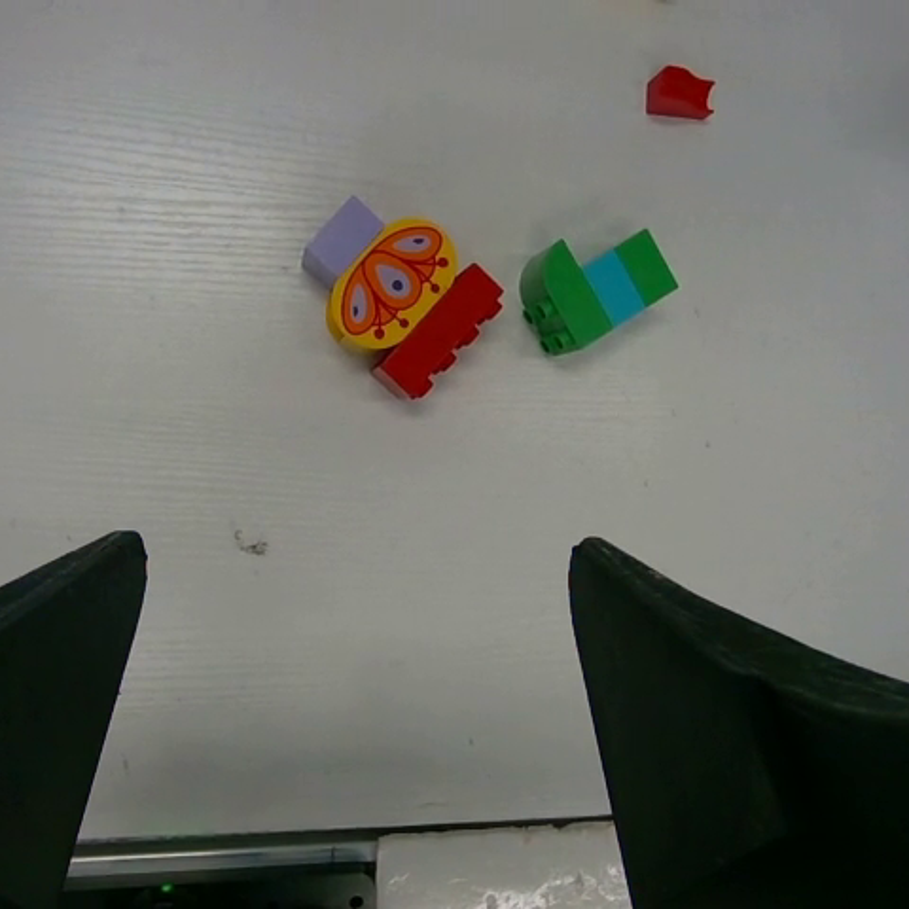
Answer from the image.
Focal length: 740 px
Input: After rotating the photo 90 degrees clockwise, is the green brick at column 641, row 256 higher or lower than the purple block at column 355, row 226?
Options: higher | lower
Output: lower
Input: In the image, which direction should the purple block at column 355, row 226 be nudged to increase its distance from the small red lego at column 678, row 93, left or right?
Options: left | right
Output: left
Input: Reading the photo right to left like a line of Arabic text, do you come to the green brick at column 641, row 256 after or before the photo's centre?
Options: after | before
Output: before
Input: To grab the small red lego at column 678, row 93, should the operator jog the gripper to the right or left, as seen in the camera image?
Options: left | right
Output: right
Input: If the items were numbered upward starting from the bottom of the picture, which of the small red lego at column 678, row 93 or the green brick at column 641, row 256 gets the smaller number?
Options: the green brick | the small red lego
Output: the green brick
